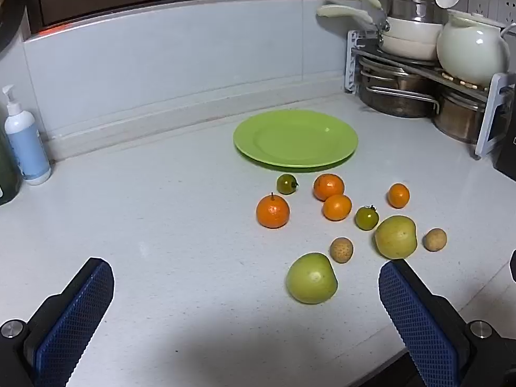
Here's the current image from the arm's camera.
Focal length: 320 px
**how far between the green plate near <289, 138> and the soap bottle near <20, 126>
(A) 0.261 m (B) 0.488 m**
B

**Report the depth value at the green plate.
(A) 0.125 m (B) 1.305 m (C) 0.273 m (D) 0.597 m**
D

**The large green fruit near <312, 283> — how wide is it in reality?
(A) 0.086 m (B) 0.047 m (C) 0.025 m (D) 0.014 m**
B

